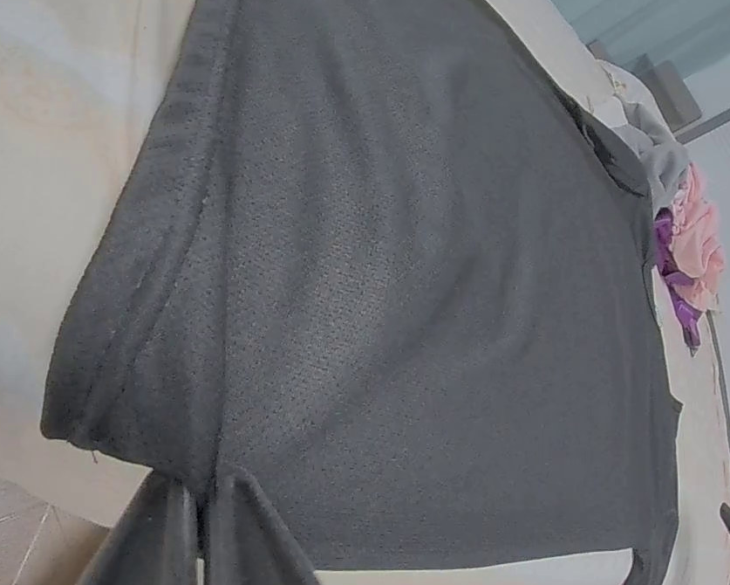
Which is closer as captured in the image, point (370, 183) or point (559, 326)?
point (370, 183)

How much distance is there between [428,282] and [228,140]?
9.4 cm

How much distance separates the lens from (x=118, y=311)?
8.4 cm

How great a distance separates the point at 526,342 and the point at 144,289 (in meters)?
0.19

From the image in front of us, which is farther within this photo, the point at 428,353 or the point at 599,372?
the point at 599,372

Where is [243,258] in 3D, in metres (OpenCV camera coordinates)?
(-0.032, -0.009, 0.119)

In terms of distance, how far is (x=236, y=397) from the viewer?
109mm

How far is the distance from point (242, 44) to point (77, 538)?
0.50 meters

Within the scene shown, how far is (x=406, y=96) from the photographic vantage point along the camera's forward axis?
209mm

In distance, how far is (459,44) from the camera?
0.29 m

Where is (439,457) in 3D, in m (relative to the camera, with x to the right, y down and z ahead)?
(0.028, 0.059, 0.166)

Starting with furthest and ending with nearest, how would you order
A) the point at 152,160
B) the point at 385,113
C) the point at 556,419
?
the point at 556,419 → the point at 385,113 → the point at 152,160

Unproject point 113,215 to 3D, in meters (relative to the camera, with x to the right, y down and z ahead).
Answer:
(-0.055, -0.017, 0.089)

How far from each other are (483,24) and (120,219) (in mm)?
385

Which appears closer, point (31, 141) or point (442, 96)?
point (31, 141)

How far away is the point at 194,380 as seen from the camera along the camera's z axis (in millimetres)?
94

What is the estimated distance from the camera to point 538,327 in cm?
24.6

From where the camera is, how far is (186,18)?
4.76 inches

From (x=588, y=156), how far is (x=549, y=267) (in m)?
0.27

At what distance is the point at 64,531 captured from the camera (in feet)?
1.23

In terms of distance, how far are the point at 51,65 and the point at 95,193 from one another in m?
0.04

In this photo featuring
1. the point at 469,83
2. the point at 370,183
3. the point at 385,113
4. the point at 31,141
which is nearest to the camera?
the point at 31,141

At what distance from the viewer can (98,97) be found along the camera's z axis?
92 millimetres
